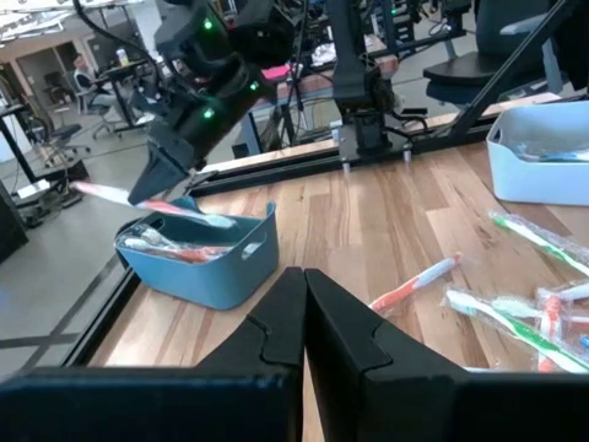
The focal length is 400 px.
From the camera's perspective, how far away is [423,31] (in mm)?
1974

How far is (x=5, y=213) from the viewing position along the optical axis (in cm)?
311.8

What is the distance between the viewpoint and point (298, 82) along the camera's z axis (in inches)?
67.40

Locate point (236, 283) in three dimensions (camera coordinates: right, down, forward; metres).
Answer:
(-0.067, 0.070, 0.448)

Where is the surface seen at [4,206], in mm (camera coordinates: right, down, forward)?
(-2410, -118, 3114)

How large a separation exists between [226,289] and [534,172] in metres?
0.381

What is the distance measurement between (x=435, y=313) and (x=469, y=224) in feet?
0.541

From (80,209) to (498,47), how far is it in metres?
3.569

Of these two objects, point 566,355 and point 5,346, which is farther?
point 5,346

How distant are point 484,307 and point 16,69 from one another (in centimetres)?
588.3

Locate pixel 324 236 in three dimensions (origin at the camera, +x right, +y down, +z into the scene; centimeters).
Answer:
(4.1, 2.1, 55.9)

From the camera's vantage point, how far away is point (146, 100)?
421 millimetres

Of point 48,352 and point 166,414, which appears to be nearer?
point 166,414

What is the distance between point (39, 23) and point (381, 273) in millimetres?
5924

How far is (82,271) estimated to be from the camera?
8.392 ft

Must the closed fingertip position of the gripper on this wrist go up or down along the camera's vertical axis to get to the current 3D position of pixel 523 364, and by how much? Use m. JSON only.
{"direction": "down", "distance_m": 0.092}

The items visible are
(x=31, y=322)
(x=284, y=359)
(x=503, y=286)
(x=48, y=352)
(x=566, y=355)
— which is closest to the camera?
(x=284, y=359)

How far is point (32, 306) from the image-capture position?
2.306 metres

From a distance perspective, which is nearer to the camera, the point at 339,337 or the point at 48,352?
the point at 339,337

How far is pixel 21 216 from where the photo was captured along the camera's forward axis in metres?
3.543

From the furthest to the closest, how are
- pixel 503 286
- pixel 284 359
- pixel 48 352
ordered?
pixel 48 352 → pixel 503 286 → pixel 284 359

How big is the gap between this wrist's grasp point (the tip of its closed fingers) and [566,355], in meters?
0.262

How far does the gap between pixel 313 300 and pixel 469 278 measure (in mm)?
379

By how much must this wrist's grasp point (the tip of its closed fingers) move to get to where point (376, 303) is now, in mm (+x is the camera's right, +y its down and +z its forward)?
(80, 65, 304)

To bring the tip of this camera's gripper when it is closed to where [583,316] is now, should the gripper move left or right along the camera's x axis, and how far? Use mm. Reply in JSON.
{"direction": "right", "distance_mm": 229}

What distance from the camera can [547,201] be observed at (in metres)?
0.494

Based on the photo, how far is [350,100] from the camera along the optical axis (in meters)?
0.681
